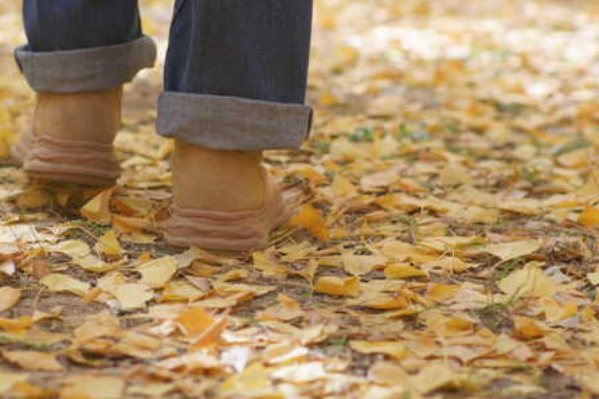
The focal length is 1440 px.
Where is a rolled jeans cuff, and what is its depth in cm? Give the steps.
Position in the image: (233, 121)
Edges: (159, 116), (310, 128)
Span in pixels = √((310 - 159)² + (128 - 116)²) = 151 px
Actual span ≈ 16.0 cm
Depth = focal length × actual span / span in pixels = 1440 × 16.0 / 151 = 152.6 cm
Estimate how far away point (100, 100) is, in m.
1.70
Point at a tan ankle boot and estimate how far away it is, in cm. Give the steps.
Position in the image: (223, 199)
Edges: (172, 186), (289, 216)
Span in pixels = √((289 - 172)² + (216 - 186)²) = 121 px
Actual span ≈ 13.1 cm
Depth = focal length × actual span / span in pixels = 1440 × 13.1 / 121 = 155.9 cm
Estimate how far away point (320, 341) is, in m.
1.35
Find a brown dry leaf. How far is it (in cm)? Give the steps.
Position in the image: (34, 360)
Edges: (3, 353), (63, 367)
Span in pixels = √((63 - 3)² + (367 - 353)²) = 62 px
Actual span ≈ 5.6 cm
Depth = focal length × actual span / span in pixels = 1440 × 5.6 / 62 = 130.1 cm
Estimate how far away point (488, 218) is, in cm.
171.2
